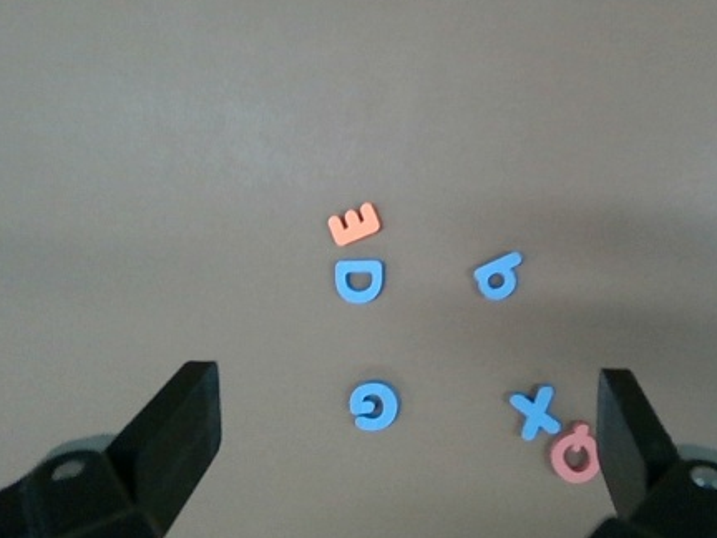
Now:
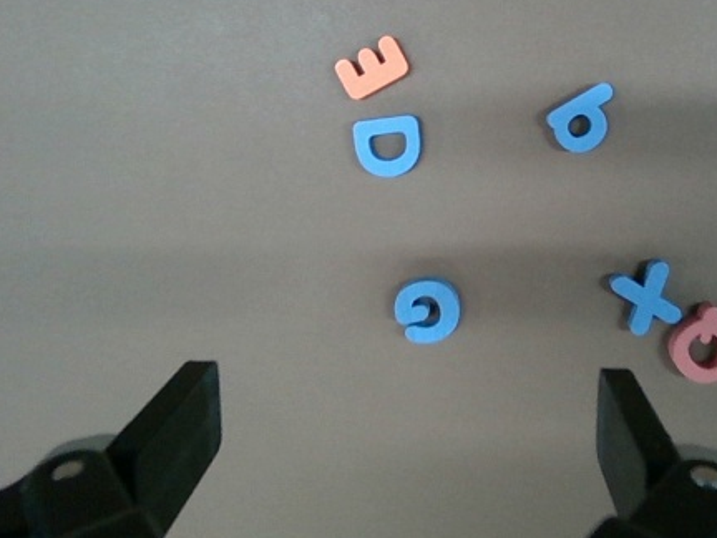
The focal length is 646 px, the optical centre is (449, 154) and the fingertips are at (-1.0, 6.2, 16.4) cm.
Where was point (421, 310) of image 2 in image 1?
[369, 405]
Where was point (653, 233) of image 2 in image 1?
[544, 363]
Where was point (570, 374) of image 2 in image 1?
[475, 465]
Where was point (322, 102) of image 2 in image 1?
[314, 244]
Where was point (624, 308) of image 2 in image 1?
[519, 418]
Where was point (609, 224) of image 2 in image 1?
[513, 354]
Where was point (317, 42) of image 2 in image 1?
[315, 200]
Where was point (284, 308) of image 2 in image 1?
[266, 393]
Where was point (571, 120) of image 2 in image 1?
[491, 276]
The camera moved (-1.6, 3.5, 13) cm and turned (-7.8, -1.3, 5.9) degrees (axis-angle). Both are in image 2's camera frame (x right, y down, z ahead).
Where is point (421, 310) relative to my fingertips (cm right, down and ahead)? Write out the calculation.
Same point in image 1: (369, 405)
Lens distortion: small, but the shift is too small to rely on once the turn is undone
Depth by eye: about 31.9 cm
Right of the camera = (x - centre x) * depth / focal length = (421 - 449) * 31.9 / 646 = -1.4 cm
Down from the camera = (y - centre y) * depth / focal length = (310 - 154) * 31.9 / 646 = 7.7 cm
From the fingertips = (right, down, depth) - fingertips = (-1.4, 7.7, 31.9) - (-1.0, 6.2, 16.4) = (-0.4, 1.5, 15.5) cm
Between the fingers? no
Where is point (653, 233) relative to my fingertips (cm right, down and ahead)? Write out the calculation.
Same point in image 1: (544, 363)
Lens distortion: small
Corrected for the turn = (544, 363) rotated by (7.8, 1.3, -5.9) degrees = (572, 259)
Disparity in x = 572 - 653 = -81 px
Pixels from centre = 572 - 449 = 123 px
Depth = (focal length * move right - pixels from centre * move ahead) / disparity = (646 * (-1.6) - 123 * 13) / (-81) = (-1033.6 - 1599) / (-81) = -2632.6 / (-81) = 32.5 cm
Right of the camera = (x - centre x) * depth / focal length = (653 - 449) * 32.5 / 646 = 10.3 cm
Down from the camera = (y - centre y) * depth / focal length = (233 - 154) * 32.5 / 646 = 4.0 cm
From the fingertips = (right, down, depth) - fingertips = (10.3, 4.0, 32.5) - (-1.0, 6.2, 16.4) = (11.3, -2.2, 16.1) cm
Between the fingers? no
